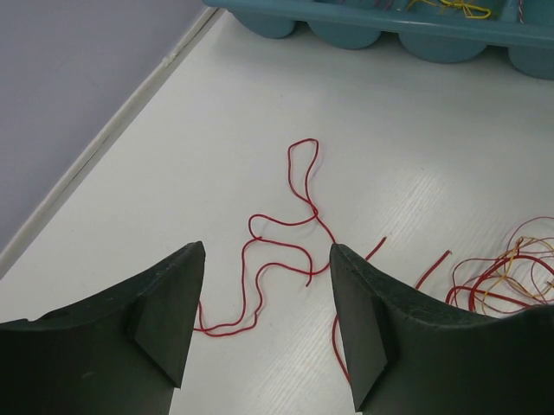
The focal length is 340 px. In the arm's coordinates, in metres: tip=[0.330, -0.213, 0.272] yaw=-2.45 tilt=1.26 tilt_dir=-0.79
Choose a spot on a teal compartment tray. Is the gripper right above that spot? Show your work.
Teal compartment tray: pixel (439, 35)
Going straight down, the gripper lands at: (339, 303)
Error right in the picture: about 0.134 m
Error up in the picture: about 0.257 m
Picture right, in the arm's axes = (cos(yaw), sin(yaw)) = (cos(-2.45), sin(-2.45)) = (-0.770, -0.638)
Picture up, in the arm's axes = (-sin(yaw), cos(yaw)) = (0.638, -0.770)
Move = error right * picture right + error up * picture up = 0.134 * (-0.770, -0.638) + 0.257 * (0.638, -0.770) = (0.061, -0.283) m
New position = tip + move = (0.330, -0.213) + (0.061, -0.283) = (0.391, -0.496) m
Length of the move = sqrt(0.061^2 + (-0.283)^2) = 0.289 m
Lined up (within 0.02 m)? 0.289 >= 0.02, so no
